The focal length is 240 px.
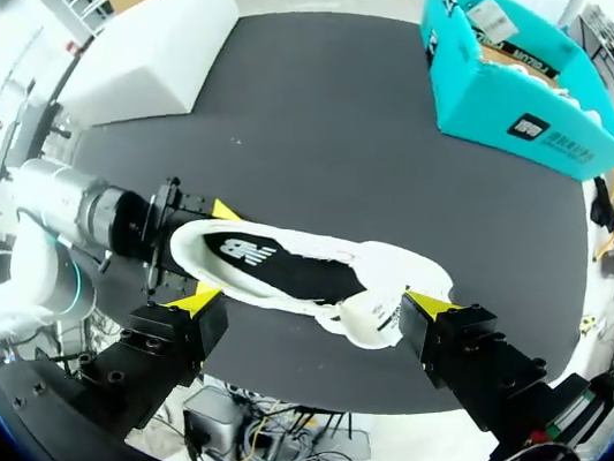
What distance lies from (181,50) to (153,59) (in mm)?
69

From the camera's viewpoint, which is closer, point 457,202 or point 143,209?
point 143,209

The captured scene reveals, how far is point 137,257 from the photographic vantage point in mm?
236

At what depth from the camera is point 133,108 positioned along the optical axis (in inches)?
13.17

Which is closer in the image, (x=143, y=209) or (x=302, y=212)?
(x=143, y=209)

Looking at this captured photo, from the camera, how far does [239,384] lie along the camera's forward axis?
0.285m

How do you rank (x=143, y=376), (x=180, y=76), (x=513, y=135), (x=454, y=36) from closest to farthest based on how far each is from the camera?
(x=143, y=376)
(x=454, y=36)
(x=513, y=135)
(x=180, y=76)

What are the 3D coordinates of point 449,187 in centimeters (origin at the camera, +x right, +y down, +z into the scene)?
(19.4, -5.5, 28.7)

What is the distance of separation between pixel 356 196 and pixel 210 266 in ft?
0.637

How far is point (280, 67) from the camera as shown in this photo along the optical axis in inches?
13.75

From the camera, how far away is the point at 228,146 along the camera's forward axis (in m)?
0.335

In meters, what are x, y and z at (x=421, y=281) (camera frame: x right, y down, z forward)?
(0.119, 0.056, 0.234)

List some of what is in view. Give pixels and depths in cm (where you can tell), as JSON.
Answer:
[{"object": "teal box", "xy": [509, 76]}, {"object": "dark insole", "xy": [278, 265], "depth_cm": 26.7}]

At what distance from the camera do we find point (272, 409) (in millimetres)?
839

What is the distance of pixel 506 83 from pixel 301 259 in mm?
310

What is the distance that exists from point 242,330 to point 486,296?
1.083ft

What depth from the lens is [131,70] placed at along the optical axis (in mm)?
225

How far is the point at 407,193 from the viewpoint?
293 mm
